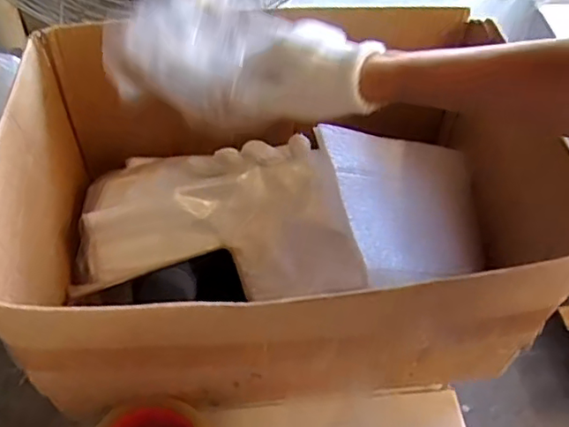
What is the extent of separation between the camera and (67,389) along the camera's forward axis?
438mm

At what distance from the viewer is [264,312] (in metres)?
0.352

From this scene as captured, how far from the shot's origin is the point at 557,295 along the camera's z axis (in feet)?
1.336

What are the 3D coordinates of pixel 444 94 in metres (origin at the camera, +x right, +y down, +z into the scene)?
(0.123, -0.091, 0.445)

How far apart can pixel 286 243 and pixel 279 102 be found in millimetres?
127

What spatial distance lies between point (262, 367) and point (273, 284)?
11.3cm

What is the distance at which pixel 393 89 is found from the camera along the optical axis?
1.473ft

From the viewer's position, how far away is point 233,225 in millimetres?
532

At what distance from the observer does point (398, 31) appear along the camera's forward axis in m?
0.569

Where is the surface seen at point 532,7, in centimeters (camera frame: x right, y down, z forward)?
(55.1, -45.7, 129.1)

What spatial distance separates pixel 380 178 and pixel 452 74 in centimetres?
12.2

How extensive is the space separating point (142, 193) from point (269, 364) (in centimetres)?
20.4

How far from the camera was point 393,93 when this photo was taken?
45.2 cm

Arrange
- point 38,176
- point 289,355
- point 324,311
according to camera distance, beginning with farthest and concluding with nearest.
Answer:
point 38,176
point 289,355
point 324,311

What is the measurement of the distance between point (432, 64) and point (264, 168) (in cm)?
17.0

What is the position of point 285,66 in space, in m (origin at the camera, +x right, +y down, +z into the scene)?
(0.001, -0.121, 0.478)

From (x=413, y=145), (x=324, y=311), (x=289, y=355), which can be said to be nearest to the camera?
(x=324, y=311)

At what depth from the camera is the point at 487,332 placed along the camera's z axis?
438 millimetres

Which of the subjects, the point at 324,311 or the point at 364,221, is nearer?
the point at 324,311

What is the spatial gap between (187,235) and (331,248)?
13.5 cm

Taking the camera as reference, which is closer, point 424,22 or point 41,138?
point 41,138

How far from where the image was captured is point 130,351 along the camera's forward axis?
1.271ft
